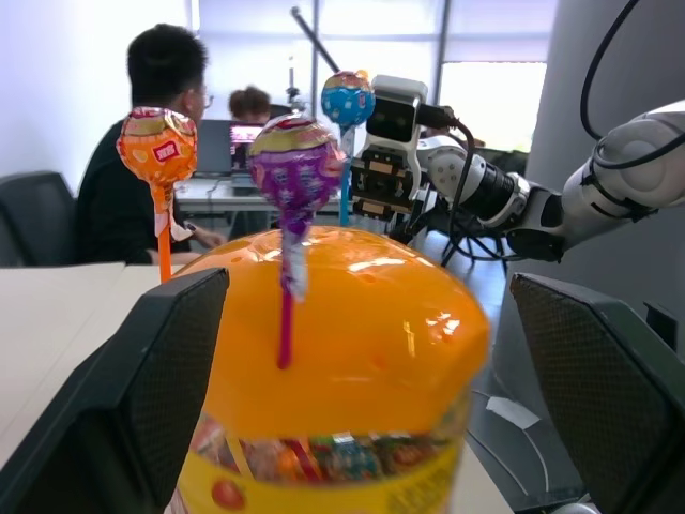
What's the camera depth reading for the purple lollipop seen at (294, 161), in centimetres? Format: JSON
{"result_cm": 11.8}

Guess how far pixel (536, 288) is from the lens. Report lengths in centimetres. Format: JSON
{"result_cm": 9.3}

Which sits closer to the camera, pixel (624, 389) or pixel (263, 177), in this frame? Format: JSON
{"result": "pixel (624, 389)"}

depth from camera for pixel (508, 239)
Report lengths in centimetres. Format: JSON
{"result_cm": 44.5}

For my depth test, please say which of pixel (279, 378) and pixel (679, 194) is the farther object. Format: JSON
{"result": "pixel (679, 194)"}

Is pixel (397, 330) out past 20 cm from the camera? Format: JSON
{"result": false}

